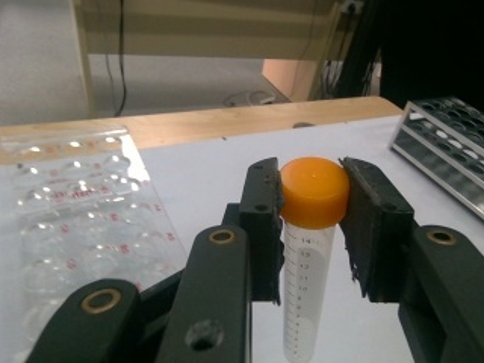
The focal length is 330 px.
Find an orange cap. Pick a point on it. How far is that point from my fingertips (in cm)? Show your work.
Where the fingertips would meet: at (305, 187), depth ~ 11.2 cm
Orange cap: at (315, 185), depth ~ 9.2 cm
Ahead = object depth - fingertip depth = 9.2 - 11.2 = -2.0 cm
Right of the fingertips ~ 0.1 cm
Down from the fingertips ~ -0.1 cm
Straight-line distance = sqrt(ahead**2 + right**2 + down**2) = sqrt((-2.0)**2 + 0.1**2 + (-0.1)**2) = 2.0 cm
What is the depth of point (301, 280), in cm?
10.6
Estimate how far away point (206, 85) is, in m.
2.047
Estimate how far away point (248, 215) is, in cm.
7.5
